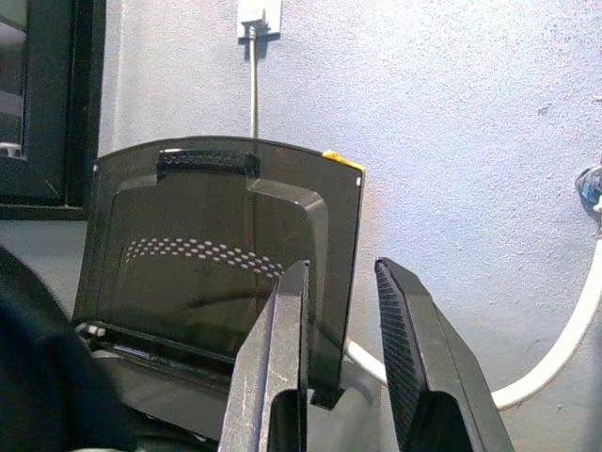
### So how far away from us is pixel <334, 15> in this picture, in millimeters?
564

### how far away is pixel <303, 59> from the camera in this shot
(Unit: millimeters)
582

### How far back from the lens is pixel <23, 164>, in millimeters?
631

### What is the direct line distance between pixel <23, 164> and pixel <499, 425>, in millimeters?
766

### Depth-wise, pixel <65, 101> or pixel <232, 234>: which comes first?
pixel <232, 234>

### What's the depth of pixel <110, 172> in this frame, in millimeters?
546

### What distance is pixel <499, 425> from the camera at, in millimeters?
65

